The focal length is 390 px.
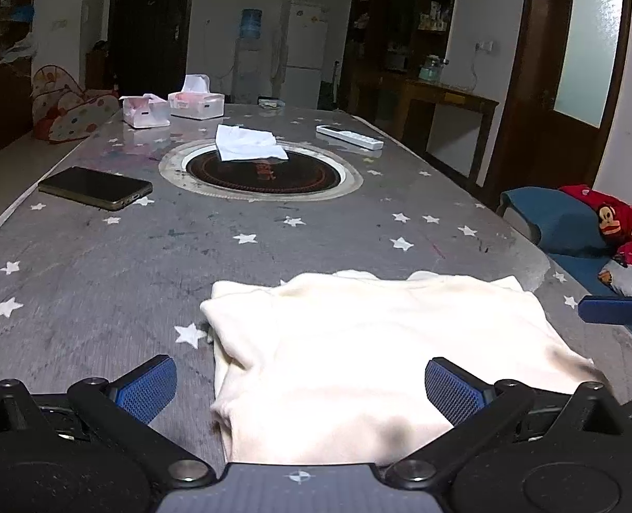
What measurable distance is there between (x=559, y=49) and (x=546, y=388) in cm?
271.2

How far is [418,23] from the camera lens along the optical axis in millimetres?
3126

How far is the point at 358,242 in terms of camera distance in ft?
1.330

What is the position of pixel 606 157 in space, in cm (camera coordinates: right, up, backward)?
(150.1, 52.0, -153.8)

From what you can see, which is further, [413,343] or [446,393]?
[413,343]

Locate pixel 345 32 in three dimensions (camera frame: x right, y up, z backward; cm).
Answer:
(41.0, 293.5, -445.6)

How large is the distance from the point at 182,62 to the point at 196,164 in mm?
4522

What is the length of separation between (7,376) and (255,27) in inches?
195.58

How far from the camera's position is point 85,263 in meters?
0.300

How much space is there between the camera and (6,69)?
2425 millimetres

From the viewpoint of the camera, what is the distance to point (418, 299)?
11.45 inches

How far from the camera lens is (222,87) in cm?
446.0

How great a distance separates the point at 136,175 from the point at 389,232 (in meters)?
0.351

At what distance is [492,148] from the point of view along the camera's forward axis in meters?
2.405

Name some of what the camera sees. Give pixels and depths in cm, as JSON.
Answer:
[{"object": "round black hotplate", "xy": [263, 172], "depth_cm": 57.3}, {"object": "grey star-patterned table", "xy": [101, 274], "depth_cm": 29.2}, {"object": "cream garment", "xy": [378, 347], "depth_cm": 22.8}, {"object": "white cloth", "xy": [247, 144], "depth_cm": 66.7}, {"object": "white remote", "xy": [350, 137], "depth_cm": 79.2}, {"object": "dark phone", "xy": [96, 188], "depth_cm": 41.9}]

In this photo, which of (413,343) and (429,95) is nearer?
(413,343)

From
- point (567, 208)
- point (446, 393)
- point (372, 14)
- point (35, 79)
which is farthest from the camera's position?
point (372, 14)

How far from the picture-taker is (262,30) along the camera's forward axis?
165.61 inches
